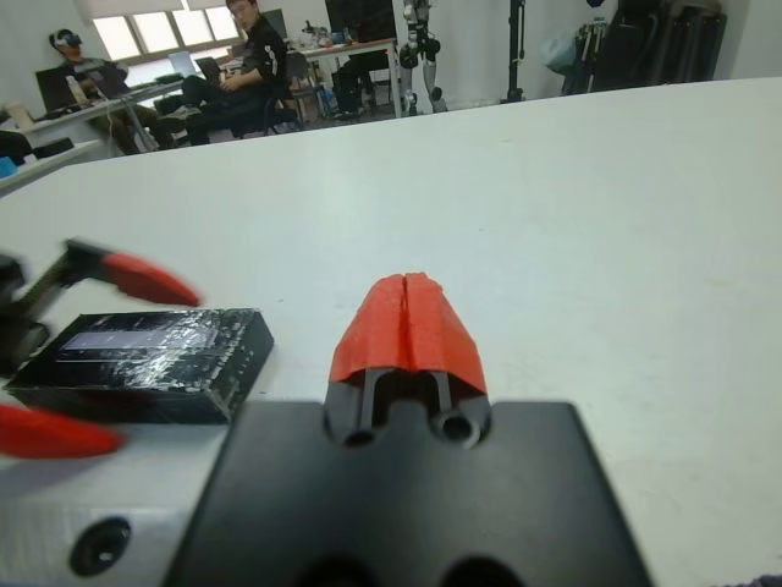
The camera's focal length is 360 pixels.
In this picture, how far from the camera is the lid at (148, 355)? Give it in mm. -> ~166 mm
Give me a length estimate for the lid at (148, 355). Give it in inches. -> ~4.4 in
